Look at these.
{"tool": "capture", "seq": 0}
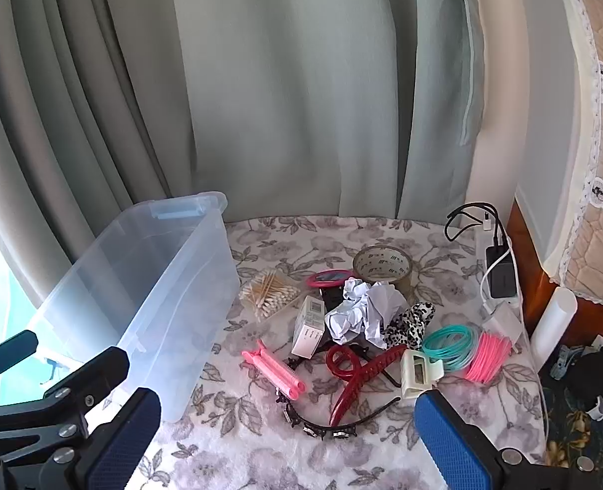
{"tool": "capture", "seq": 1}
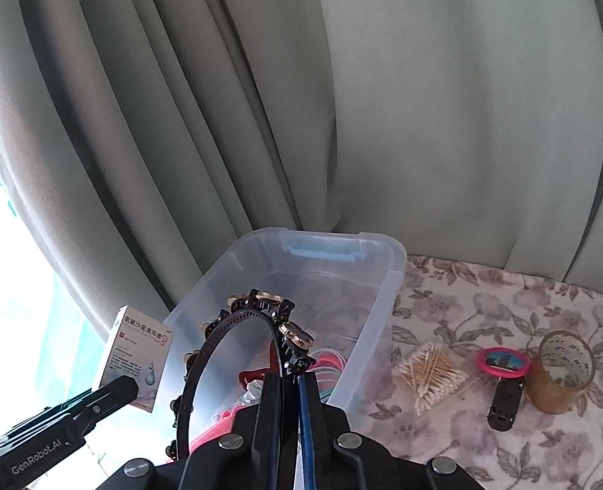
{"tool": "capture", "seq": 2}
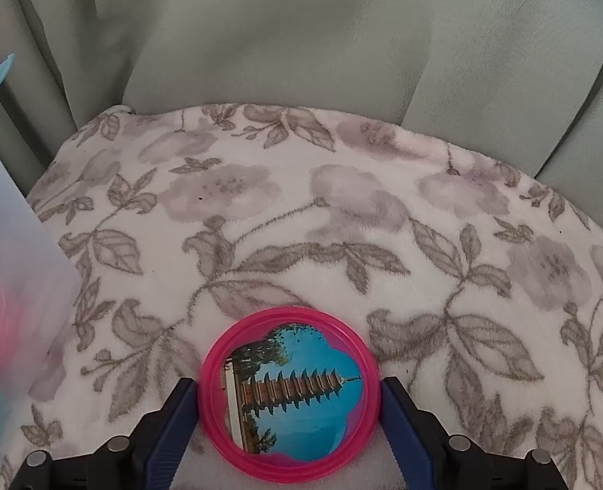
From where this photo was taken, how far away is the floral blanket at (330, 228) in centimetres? 15.8 centimeters
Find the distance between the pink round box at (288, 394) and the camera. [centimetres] 10.3 centimeters
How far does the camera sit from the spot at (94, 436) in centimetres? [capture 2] 9.1 centimeters
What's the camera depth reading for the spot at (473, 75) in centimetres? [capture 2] 13.8 centimeters
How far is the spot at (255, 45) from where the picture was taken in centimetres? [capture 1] 35.0 centimeters
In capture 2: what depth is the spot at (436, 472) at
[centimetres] 5.6 centimeters
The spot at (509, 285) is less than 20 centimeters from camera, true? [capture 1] no
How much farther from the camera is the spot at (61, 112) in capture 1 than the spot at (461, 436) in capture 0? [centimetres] 13.3 centimeters
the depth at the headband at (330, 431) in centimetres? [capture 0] 27.6 centimeters
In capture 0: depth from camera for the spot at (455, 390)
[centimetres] 29.2 centimeters
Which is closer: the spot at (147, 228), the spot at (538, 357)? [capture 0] the spot at (538, 357)
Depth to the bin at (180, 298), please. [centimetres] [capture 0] 31.5 centimeters
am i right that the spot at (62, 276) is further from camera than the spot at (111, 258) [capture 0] no
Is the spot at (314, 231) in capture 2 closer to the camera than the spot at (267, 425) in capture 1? no
